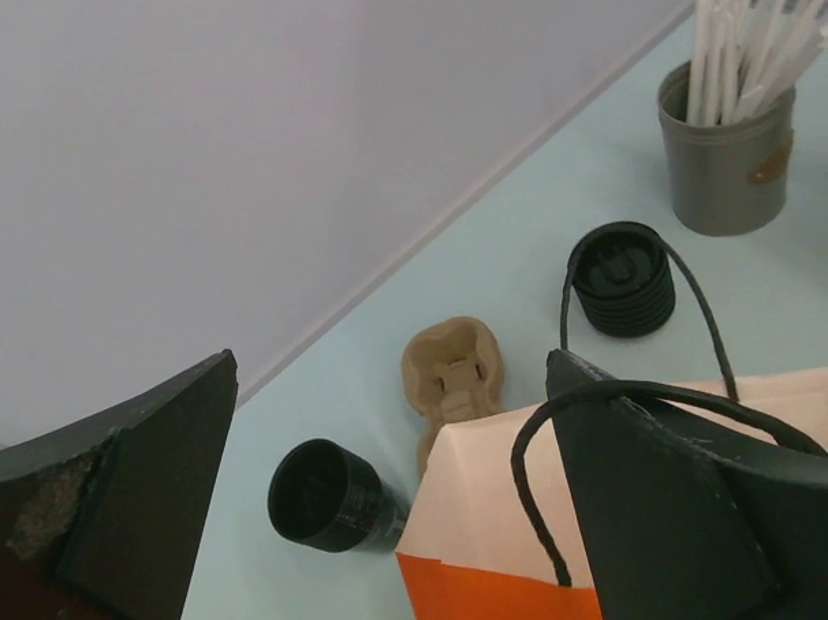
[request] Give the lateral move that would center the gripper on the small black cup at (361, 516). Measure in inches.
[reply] left by 1.1 inches
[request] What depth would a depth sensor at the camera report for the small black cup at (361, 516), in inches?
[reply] about 18.3 inches
